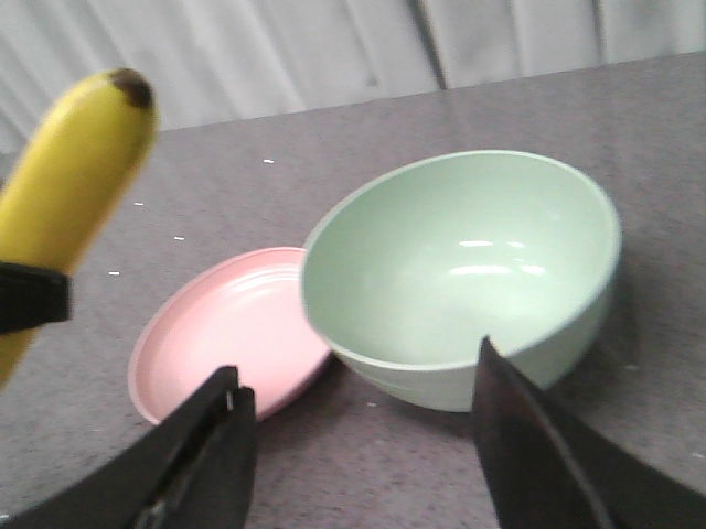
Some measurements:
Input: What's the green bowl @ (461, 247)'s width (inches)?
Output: 7.4in
